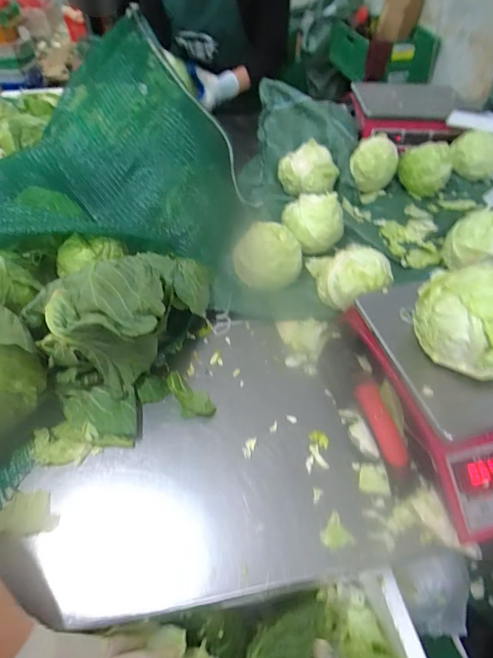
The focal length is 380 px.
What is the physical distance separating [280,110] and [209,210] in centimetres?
49.6

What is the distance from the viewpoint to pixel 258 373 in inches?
22.46

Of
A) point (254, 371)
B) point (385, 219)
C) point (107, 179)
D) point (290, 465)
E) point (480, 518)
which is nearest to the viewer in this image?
point (480, 518)

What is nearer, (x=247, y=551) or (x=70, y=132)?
(x=247, y=551)

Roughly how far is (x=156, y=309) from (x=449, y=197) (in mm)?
840

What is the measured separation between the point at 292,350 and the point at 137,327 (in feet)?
0.808

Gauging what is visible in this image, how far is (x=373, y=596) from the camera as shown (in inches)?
19.41

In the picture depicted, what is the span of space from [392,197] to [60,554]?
941 millimetres

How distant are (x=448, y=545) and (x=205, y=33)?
1.325 metres

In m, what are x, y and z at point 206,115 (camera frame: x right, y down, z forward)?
(-0.079, -0.417, 0.738)

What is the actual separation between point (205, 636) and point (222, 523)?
0.135m

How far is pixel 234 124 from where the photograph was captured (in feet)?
4.195

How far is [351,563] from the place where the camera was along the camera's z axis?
40.8 cm

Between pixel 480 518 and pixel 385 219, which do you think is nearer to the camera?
pixel 480 518

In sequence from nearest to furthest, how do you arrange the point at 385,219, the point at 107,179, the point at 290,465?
the point at 290,465 → the point at 107,179 → the point at 385,219

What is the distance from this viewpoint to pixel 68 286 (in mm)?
491

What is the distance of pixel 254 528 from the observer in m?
0.431

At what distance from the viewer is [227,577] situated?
40.1 centimetres

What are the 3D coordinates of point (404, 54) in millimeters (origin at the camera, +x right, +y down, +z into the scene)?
(896, -1555, 2140)

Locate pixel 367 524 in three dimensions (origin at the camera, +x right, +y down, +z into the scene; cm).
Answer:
(13.9, 22.4, 43.3)

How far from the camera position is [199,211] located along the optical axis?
68.1cm

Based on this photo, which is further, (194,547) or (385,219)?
(385,219)

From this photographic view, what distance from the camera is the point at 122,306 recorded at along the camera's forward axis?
476mm
